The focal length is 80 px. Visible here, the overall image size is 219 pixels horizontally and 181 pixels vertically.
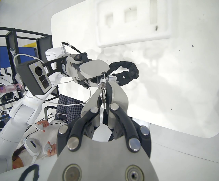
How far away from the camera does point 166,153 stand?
3.302 ft

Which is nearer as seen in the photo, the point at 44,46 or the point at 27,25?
the point at 44,46

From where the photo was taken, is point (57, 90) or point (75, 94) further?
point (57, 90)

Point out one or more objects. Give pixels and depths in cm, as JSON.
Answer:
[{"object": "key", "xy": [103, 95], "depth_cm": 10.9}]

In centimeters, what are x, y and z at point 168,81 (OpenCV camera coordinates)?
(25.8, -2.4, 32.7)

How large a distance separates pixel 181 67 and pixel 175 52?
6.3 cm

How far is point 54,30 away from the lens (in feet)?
1.844

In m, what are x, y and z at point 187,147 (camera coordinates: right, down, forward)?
(0.972, 0.719, 0.861)

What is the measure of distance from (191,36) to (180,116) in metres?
0.318

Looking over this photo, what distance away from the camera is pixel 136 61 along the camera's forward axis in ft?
1.203

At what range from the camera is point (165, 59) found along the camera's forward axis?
1.029 ft

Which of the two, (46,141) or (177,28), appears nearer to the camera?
(177,28)

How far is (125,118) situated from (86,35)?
20.21 inches

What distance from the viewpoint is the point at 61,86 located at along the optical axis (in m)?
0.692

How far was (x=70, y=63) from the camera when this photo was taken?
0.703 ft

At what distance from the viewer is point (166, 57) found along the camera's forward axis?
0.310 m

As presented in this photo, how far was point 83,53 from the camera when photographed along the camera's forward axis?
188 mm

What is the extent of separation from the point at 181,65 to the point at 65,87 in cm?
74.1
